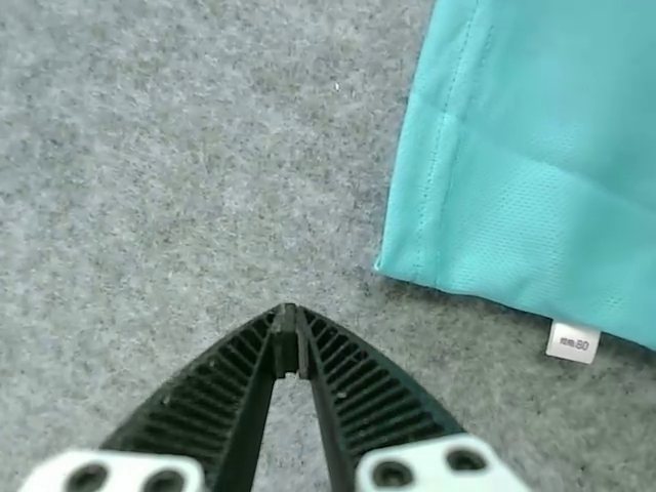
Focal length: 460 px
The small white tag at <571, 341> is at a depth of 14.9 cm.
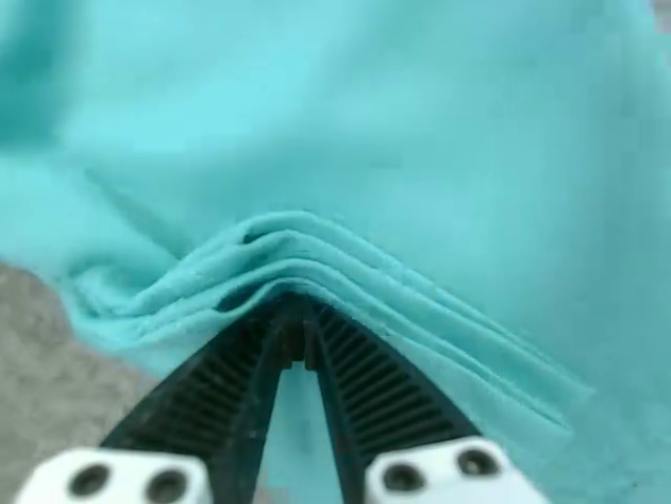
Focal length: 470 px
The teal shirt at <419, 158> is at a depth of 11.2 cm.
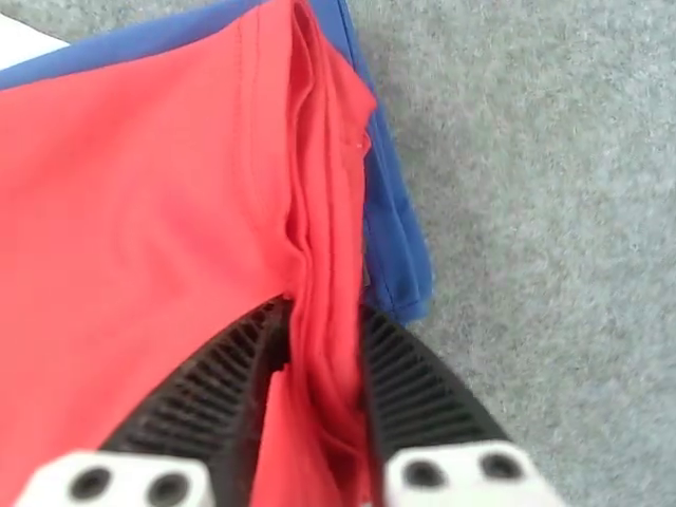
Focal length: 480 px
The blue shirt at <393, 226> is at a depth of 18.5 cm.
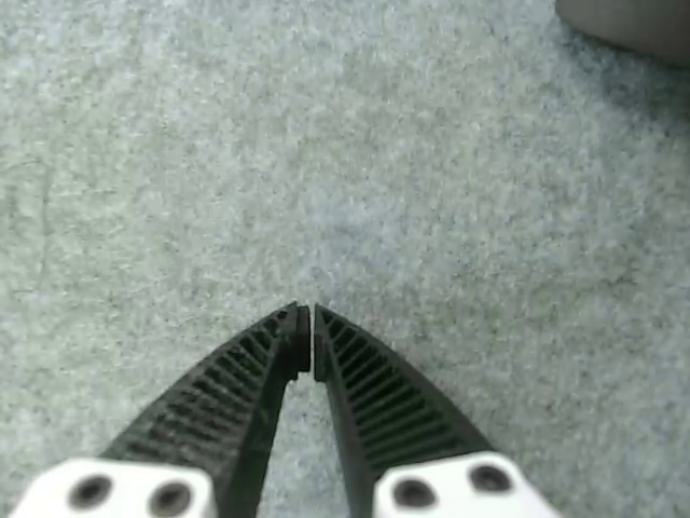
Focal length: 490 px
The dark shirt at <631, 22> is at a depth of 11.8 cm.
